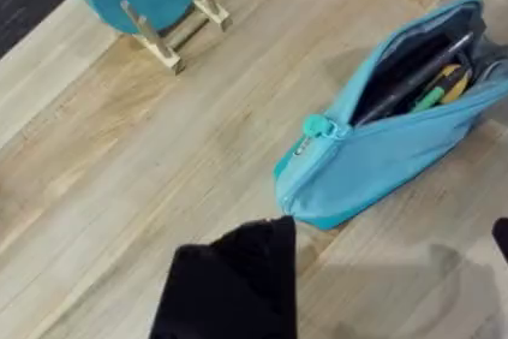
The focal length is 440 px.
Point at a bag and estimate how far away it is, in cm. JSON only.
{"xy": [352, 160], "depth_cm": 33.5}
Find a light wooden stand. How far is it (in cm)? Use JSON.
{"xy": [160, 46], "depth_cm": 42.1}
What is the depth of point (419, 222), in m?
0.388
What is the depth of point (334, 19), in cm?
44.6
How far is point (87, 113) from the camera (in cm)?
45.4
